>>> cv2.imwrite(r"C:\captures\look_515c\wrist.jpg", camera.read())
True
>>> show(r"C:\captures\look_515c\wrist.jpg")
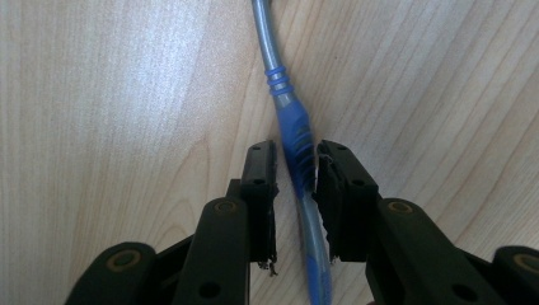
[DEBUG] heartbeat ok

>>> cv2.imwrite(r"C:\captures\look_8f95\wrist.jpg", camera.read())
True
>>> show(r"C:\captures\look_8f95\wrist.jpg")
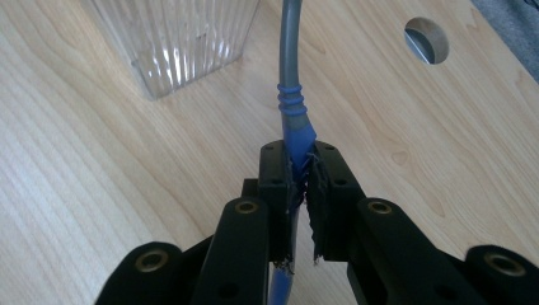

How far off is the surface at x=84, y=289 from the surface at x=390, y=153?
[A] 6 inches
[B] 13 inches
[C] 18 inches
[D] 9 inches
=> [D]
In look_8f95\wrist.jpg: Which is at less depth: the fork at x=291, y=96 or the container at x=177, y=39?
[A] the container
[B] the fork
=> [B]
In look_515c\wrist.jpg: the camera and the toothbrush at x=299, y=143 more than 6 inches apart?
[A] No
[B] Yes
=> [A]
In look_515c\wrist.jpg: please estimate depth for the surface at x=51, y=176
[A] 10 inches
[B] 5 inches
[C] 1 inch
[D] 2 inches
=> [B]
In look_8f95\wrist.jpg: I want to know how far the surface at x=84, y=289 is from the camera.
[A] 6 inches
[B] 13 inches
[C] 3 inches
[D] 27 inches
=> [A]
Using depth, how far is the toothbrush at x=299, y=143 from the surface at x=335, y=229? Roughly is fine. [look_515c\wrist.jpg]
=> 1 inch
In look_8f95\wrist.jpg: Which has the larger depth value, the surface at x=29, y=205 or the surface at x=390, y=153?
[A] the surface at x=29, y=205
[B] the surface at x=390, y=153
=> [B]
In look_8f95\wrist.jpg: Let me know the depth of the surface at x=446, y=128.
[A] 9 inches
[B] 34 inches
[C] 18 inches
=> [A]
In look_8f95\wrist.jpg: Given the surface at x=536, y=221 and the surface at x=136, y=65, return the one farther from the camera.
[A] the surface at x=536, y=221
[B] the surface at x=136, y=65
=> [A]
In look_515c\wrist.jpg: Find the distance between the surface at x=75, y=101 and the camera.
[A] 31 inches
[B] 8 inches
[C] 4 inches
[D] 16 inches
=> [C]
